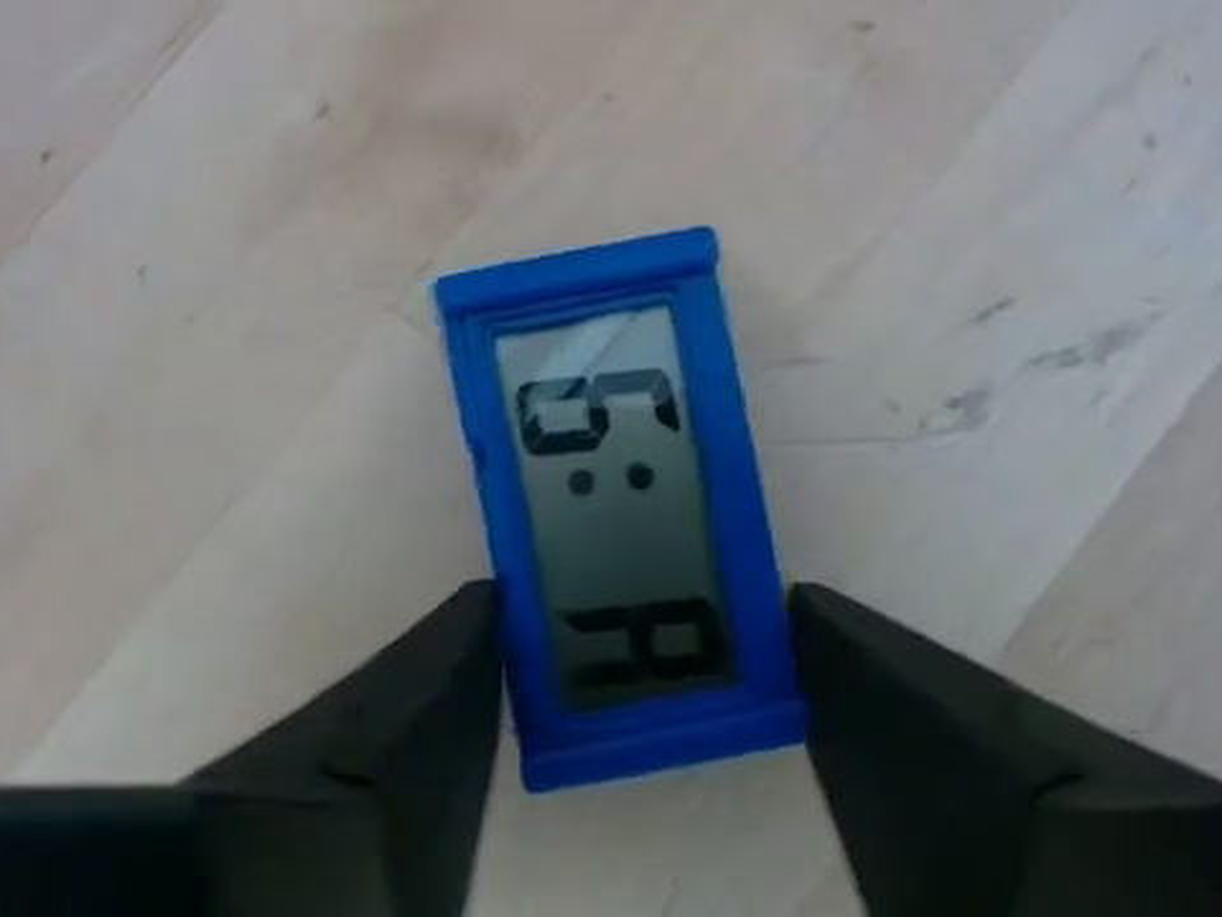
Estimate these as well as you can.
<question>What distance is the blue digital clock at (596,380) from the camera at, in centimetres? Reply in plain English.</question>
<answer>The blue digital clock at (596,380) has a depth from the camera of 9.6 centimetres.</answer>
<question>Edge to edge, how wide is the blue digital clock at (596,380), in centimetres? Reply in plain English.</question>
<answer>Width-wise, the blue digital clock at (596,380) comes in at 3.1 centimetres.</answer>
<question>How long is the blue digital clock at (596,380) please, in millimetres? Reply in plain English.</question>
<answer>A ruler laid along the blue digital clock at (596,380) would read about 59 millimetres.</answer>
